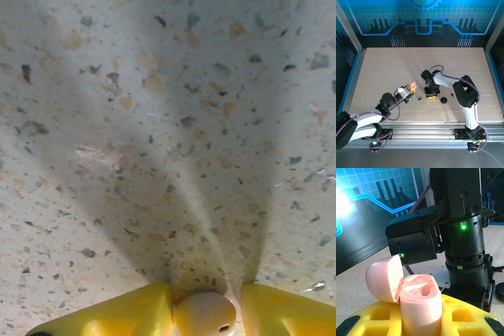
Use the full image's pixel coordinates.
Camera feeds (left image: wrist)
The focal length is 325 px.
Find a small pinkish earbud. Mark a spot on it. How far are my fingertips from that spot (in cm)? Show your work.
Where the fingertips would meet: pixel (207, 297), depth ≈ 9.3 cm
Small pinkish earbud: pixel (204, 320), depth ≈ 8.2 cm
Ahead = object depth − fingertip depth = 8.2 − 9.3 = -1.1 cm
Right of the fingertips ≈ -0.1 cm
Down from the fingertips ≈ 0.2 cm
Total distance = √(ahead² + right² + down²) = √((-1.1)² + (-0.1)² + 0.2²) = 1.1 cm
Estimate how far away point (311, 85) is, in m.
0.059
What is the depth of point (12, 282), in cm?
9.9
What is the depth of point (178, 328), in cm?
8.6
